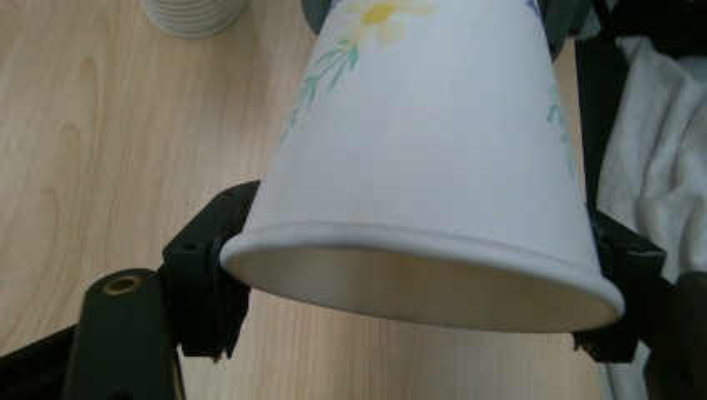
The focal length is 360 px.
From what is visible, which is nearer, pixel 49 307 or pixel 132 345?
pixel 132 345

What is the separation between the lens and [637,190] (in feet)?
0.795

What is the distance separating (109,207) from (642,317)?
10.12 inches

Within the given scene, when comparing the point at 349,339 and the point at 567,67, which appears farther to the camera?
the point at 567,67

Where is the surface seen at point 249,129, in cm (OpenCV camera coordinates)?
(-6.9, -4.7, 24.1)

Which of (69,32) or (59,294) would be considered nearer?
(59,294)

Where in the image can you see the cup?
[426,140]

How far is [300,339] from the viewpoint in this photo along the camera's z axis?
21.2 cm

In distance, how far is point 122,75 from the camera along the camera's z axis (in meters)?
0.243

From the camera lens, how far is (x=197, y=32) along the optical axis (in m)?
0.249

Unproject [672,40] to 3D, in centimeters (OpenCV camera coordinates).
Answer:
(26.6, -13.3, 30.0)

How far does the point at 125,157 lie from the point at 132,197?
27 millimetres

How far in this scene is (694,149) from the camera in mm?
225

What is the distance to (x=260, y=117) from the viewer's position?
24.4 centimetres

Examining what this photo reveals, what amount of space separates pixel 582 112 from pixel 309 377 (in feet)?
0.893

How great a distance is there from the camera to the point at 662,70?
267 millimetres

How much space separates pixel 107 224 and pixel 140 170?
38mm

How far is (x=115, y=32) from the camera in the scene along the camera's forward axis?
250 millimetres
